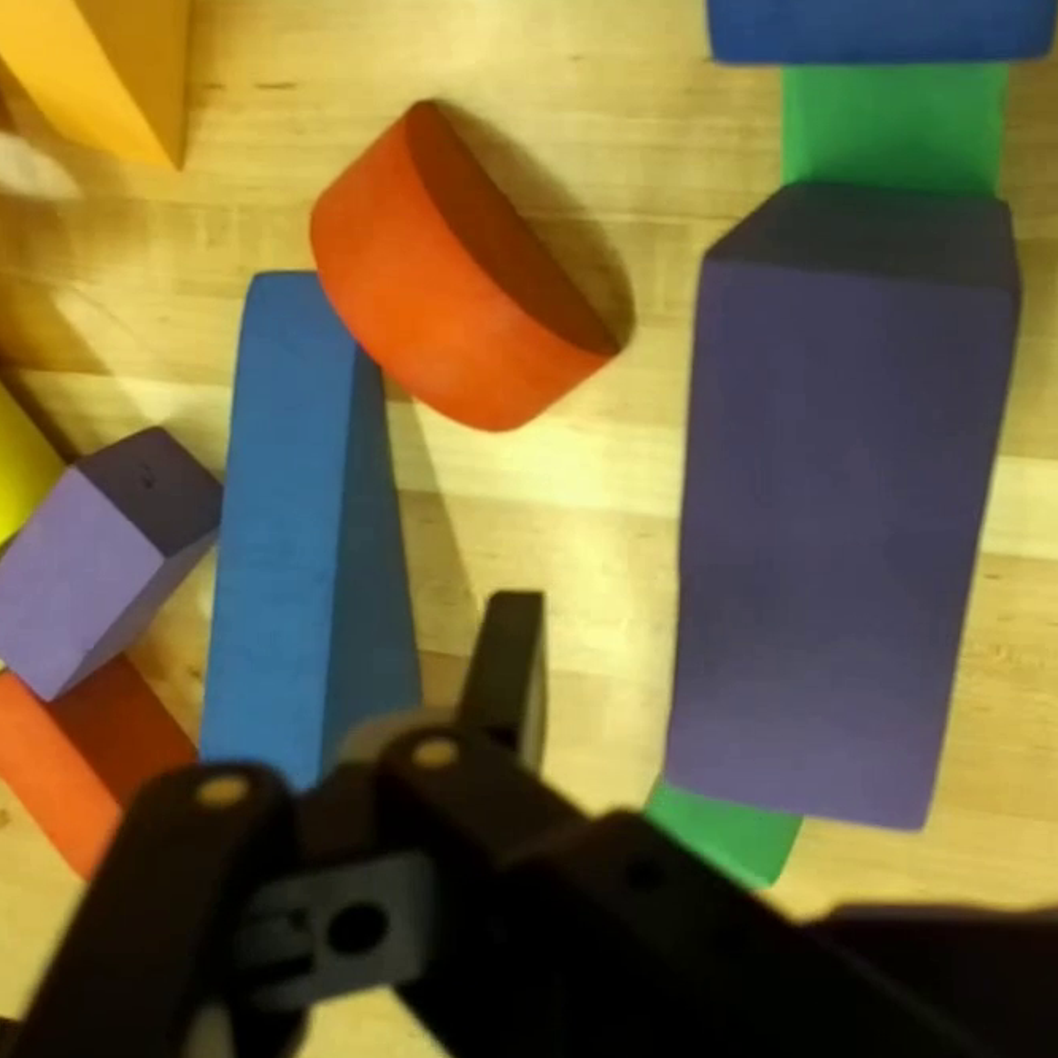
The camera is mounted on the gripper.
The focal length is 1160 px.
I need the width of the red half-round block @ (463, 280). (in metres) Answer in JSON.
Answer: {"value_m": 0.052}
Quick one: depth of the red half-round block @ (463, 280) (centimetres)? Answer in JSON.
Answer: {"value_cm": 26.3}
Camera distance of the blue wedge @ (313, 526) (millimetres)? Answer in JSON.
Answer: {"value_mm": 306}
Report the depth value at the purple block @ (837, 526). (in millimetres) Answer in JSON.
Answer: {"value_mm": 140}
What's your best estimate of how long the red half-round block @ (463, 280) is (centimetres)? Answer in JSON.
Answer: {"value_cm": 7.5}
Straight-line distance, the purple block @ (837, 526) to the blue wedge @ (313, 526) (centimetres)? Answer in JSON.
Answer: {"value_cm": 20.0}
